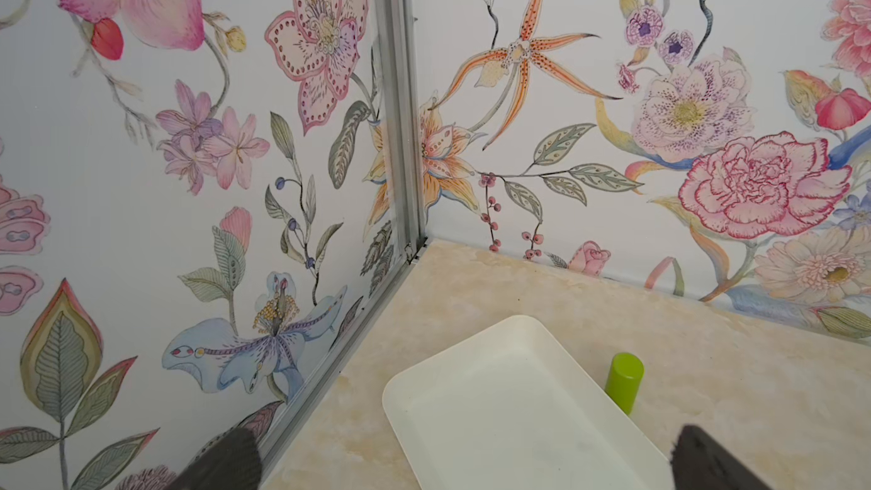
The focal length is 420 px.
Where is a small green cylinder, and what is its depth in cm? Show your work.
Pixel: (623, 381)
Edge pixels: (616, 403), (632, 354)
Span in the image = √((632 − 616)² + (403 − 354)²) = 52 px
Real span ≈ 4.7 cm
Distance from the camera = focal length × real span ÷ span in the image = 420 × 4.7 ÷ 52 = 38.0 cm
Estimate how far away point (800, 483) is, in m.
0.378
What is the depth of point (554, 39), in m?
0.490
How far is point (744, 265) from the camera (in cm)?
54.1
